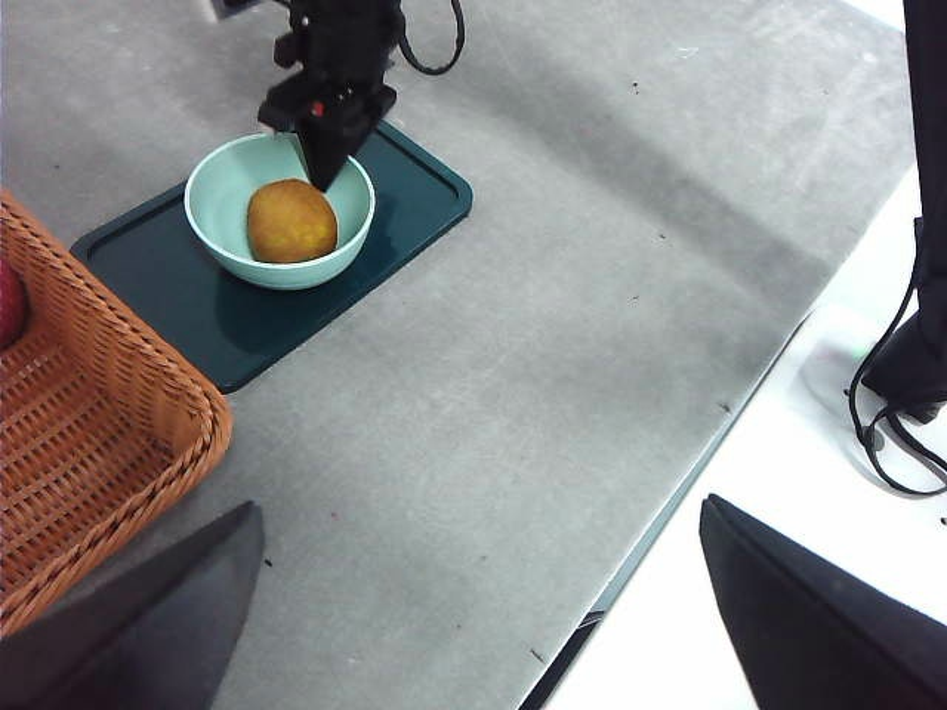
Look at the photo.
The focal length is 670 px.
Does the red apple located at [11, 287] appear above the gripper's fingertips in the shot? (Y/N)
Y

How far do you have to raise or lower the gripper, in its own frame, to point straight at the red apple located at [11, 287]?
2.7 centimeters down

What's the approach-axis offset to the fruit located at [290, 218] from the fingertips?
35.1 centimeters

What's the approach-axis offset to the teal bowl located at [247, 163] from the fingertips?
38.6 centimeters

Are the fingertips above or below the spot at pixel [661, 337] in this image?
below

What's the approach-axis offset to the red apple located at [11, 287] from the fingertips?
27.0 centimeters

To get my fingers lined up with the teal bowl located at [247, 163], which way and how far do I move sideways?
16.7 centimeters to the left

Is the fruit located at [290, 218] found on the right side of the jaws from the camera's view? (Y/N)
N

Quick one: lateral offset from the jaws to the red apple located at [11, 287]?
27.2 centimeters to the left

